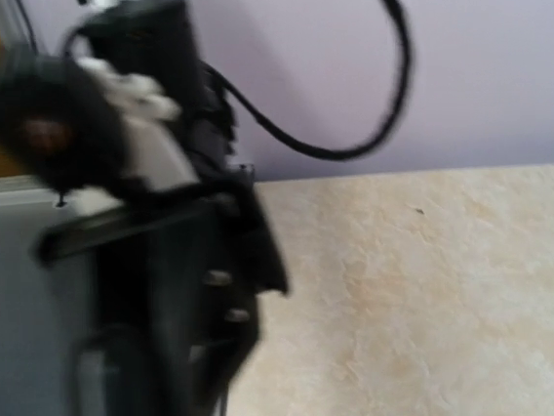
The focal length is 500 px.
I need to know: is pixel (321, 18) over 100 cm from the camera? No
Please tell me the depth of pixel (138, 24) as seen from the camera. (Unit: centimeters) 22.4
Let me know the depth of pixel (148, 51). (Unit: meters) 0.232
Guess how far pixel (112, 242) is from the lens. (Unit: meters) 0.183
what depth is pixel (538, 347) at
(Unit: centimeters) 45.4
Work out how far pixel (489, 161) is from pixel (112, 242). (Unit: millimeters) 692
